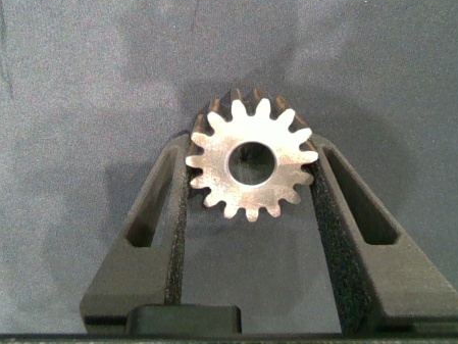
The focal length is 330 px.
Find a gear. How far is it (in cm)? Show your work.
Pixel: (248, 134)
Edge pixels: (241, 207), (264, 98)
Span in the image = sqrt((264 - 241)**2 + (207 - 98)**2) = 111 px
Physical span ~ 3.5 cm
Depth = focal length * physical span / span in the image = 330 * 3.5 / 111 = 10.4 cm
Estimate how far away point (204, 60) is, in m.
0.12
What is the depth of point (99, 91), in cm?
12.3
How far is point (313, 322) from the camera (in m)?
0.16
